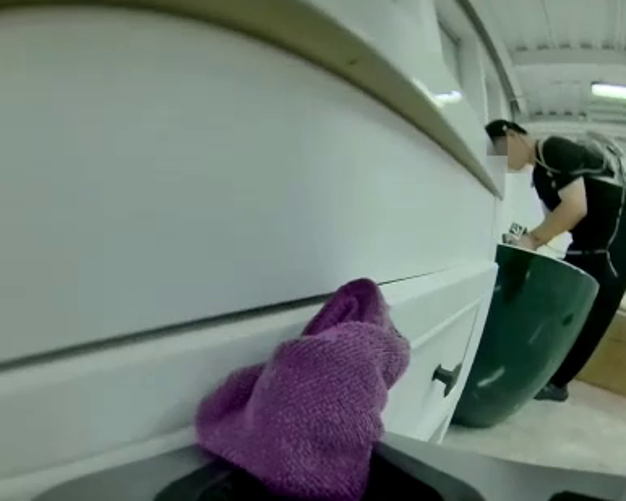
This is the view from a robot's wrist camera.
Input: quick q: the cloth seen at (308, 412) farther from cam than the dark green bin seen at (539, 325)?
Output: No.
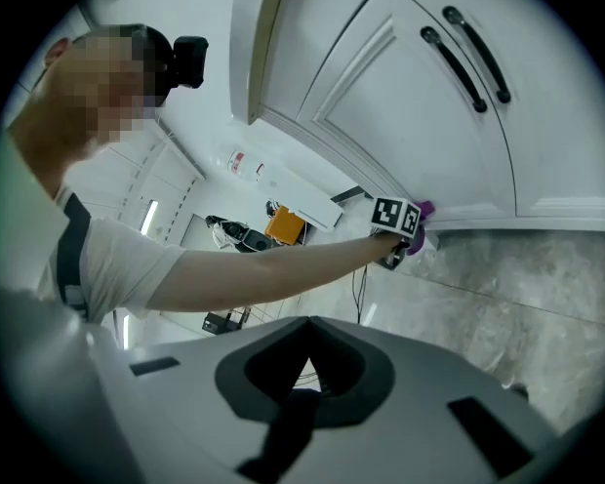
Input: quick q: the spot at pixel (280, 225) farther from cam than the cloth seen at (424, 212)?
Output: Yes.
